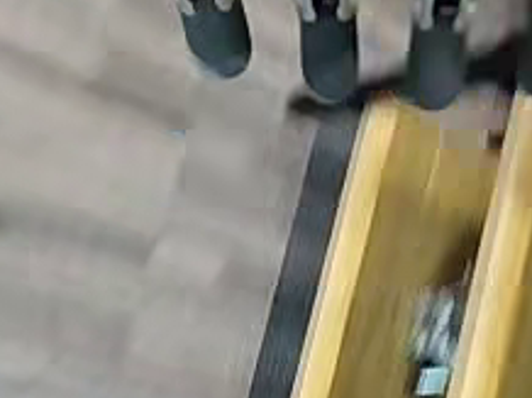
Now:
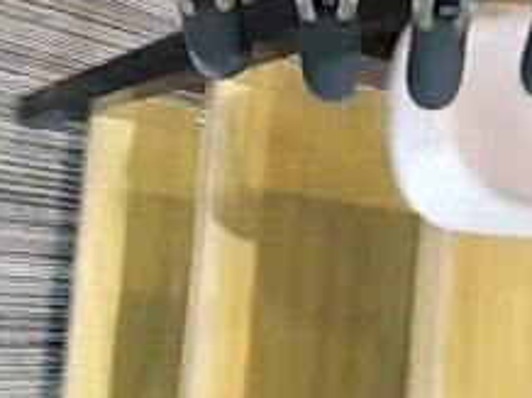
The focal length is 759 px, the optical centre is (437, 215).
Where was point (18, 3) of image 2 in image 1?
hidden
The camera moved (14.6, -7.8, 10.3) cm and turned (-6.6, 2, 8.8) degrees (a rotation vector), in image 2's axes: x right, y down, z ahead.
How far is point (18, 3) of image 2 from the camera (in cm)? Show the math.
In image 1: hidden, so can't triangulate
Depth ≈ 59.5 cm
